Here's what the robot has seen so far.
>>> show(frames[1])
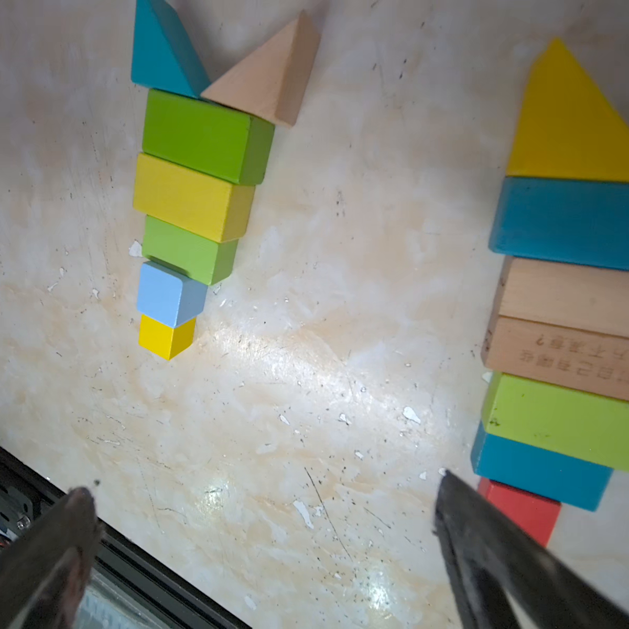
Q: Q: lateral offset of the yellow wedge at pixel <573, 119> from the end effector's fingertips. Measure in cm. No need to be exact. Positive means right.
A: +10
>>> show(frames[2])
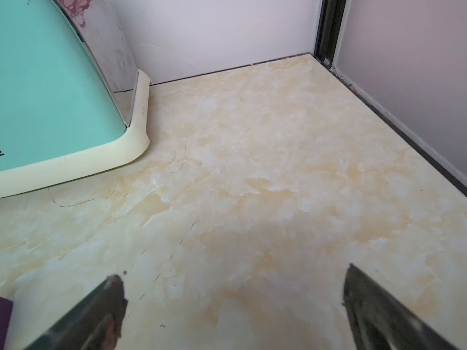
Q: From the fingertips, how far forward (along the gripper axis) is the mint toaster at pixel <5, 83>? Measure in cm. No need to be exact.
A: 13
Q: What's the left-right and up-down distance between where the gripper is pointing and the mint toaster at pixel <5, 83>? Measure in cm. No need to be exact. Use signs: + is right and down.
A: [-19, -6]
